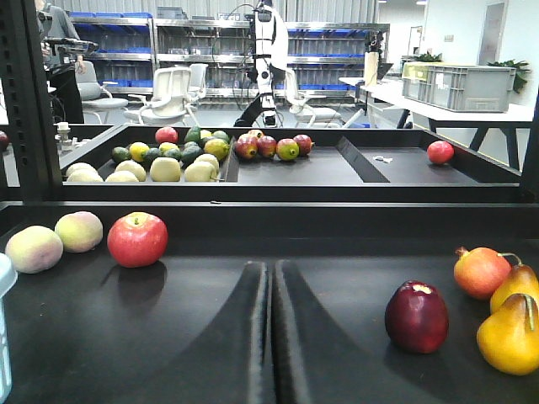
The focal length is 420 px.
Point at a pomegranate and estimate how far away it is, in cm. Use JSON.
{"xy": [481, 271], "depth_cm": 62.4}
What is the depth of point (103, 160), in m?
1.321
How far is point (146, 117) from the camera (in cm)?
359.5
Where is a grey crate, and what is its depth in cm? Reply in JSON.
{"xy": [458, 83], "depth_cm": 213.4}
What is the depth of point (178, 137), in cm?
158.3
